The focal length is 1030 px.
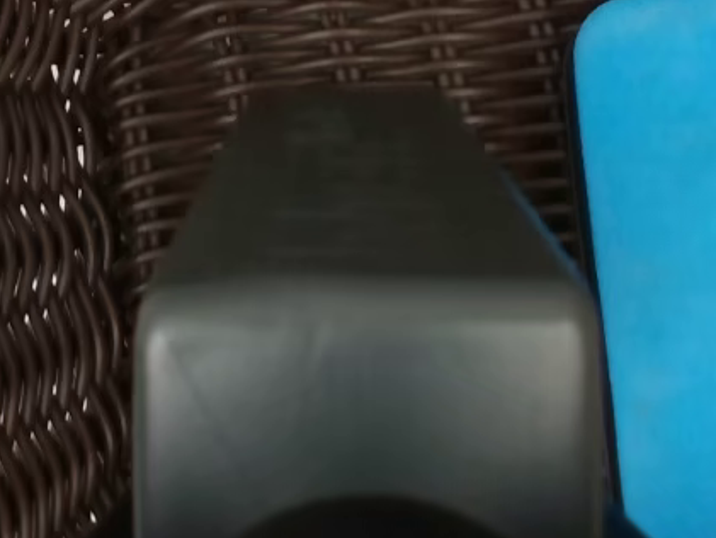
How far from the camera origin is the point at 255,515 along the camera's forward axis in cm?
7.9

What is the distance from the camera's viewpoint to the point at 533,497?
80mm

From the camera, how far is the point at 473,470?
79mm

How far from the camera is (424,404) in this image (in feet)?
0.257

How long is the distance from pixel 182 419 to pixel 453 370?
0.021 m

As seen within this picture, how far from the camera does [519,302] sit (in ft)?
0.254

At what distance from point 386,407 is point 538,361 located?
1.2 centimetres

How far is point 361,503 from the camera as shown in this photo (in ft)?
0.259

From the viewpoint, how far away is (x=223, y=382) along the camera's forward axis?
78mm

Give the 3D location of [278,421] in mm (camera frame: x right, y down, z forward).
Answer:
(-6, 12, 79)

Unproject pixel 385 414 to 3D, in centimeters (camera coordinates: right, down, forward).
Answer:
(0.2, 1.1, 7.9)

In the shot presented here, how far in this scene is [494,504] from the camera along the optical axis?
80 millimetres

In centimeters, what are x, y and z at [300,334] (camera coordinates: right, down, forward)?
(-0.4, 0.5, 7.8)

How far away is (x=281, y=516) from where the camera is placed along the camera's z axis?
0.258 ft
